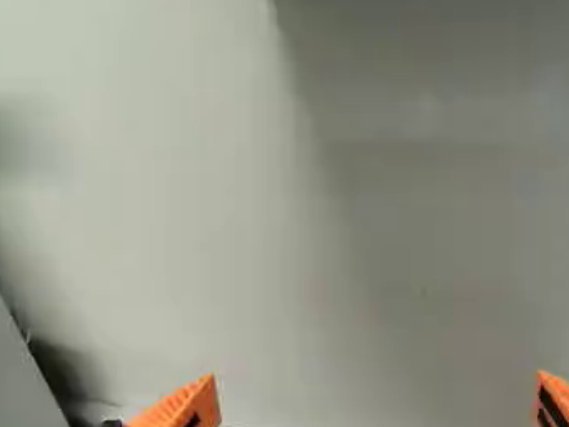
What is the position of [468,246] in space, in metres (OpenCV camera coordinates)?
(0.132, 0.022, 0.272)

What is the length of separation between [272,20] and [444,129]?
13.4 centimetres

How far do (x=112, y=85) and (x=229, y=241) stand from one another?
14.9 cm

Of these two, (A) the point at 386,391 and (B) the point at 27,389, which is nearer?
(A) the point at 386,391

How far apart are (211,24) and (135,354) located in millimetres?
355

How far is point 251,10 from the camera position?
30.4cm

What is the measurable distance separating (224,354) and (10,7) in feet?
1.117

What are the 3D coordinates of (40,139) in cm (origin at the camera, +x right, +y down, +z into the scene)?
(-21.5, -6.1, 43.5)

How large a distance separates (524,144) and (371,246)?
12.9 centimetres

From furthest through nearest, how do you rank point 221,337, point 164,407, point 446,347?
point 221,337
point 446,347
point 164,407

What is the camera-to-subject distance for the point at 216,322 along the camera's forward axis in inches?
16.17

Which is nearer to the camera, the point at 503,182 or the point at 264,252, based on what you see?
the point at 503,182

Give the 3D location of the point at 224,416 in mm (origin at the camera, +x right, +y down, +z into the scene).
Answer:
(-72, 234, 453)

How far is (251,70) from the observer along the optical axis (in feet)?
1.036

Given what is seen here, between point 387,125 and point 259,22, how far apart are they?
10.9cm

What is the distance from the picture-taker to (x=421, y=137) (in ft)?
0.886

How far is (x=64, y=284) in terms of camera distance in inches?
19.41

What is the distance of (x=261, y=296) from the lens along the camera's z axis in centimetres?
37.4

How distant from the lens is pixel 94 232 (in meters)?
0.445

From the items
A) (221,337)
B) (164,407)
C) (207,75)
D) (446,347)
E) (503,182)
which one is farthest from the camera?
(221,337)

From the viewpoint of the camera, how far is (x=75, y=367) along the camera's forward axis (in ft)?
1.782

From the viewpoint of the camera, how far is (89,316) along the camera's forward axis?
0.494 meters

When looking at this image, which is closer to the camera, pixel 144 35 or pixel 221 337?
pixel 144 35
